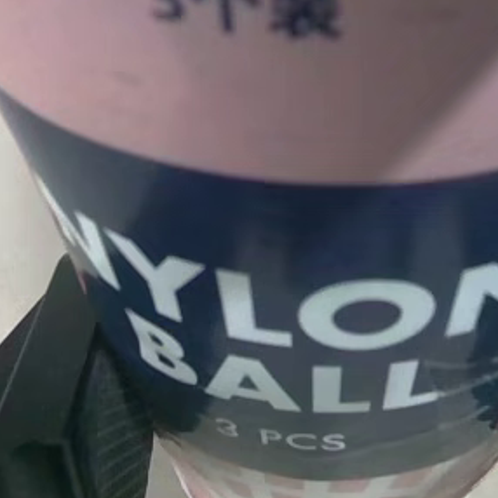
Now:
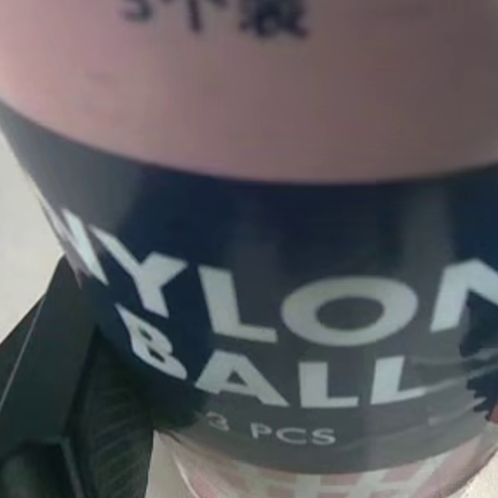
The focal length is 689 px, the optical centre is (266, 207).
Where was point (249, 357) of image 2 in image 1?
moved
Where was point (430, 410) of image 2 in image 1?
on the gripper
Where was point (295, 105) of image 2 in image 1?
moved
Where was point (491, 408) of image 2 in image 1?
on the gripper
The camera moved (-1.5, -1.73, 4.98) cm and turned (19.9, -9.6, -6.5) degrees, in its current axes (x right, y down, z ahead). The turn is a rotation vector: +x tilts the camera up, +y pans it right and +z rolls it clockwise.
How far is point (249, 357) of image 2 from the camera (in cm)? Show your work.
In image 1: it moved, so can't triangulate
Depth ≈ 5.6 cm
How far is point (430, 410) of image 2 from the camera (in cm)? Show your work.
In image 1: it moves with the camera, so can't triangulate
Depth ≈ 6.0 cm
